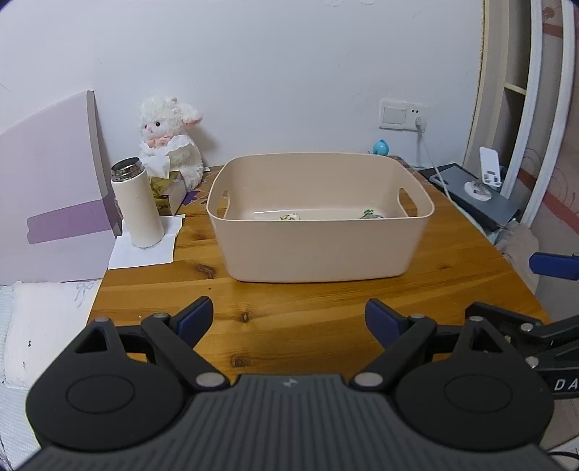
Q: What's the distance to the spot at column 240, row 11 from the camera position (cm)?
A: 46.8 cm from the camera.
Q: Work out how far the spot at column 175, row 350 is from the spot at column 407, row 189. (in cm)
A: About 42.0 cm, straight-line.
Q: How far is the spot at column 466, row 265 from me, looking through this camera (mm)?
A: Around 412 mm.
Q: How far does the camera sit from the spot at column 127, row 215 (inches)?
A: It's roughly 15.6 in from the lens.
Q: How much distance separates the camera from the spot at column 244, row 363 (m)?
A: I'd estimate 0.290 m.
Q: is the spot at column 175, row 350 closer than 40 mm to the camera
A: No.
